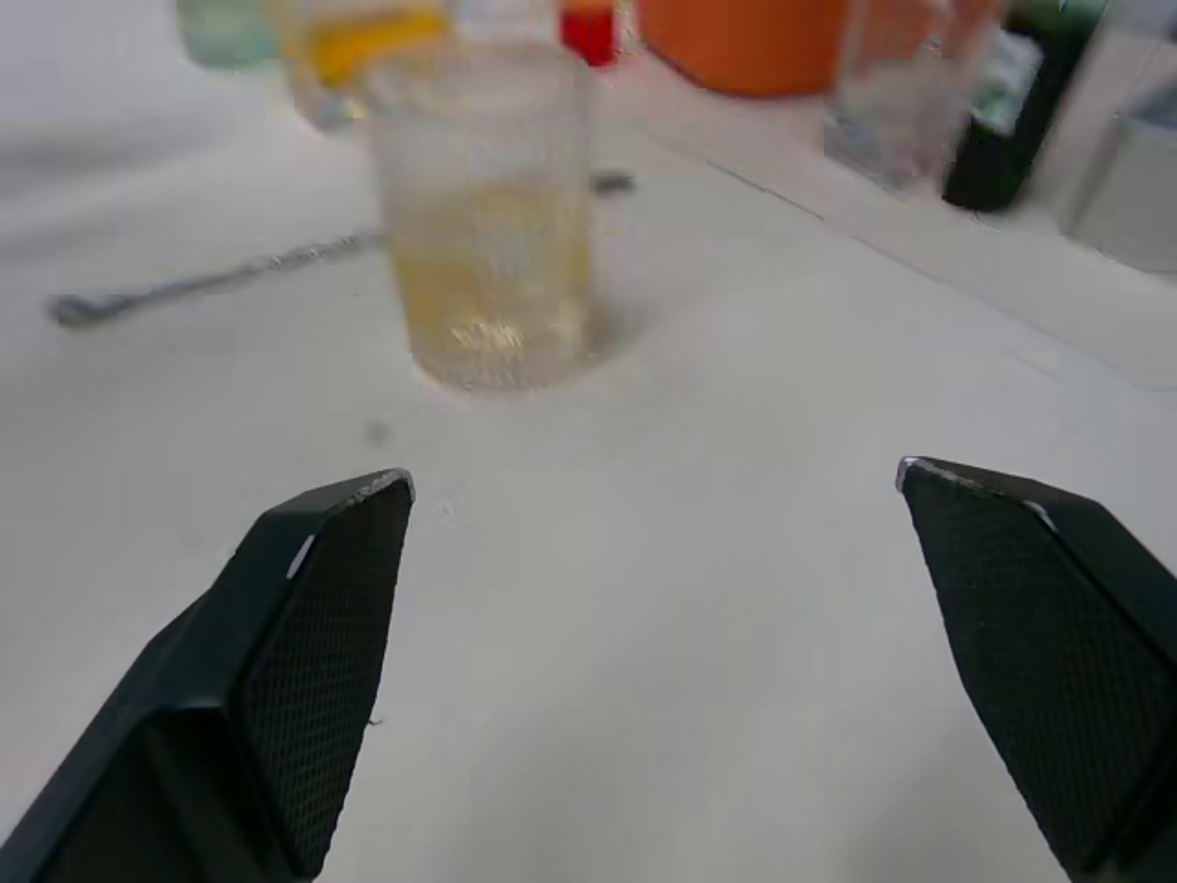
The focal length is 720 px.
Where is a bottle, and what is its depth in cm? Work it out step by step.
Position in the image: (1039, 45)
Endpoints: (979, 80), (1055, 114)
Size in the image = √((1055 − 979)² + (114 − 80)²) = 83 px
Actual size ≈ 3.5 cm
Depth = focal length × actual size ÷ size in the image = 720 × 3.5 ÷ 83 = 30.4 cm
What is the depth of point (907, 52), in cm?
32.9
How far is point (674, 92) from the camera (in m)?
0.455
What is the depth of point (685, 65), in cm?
45.0
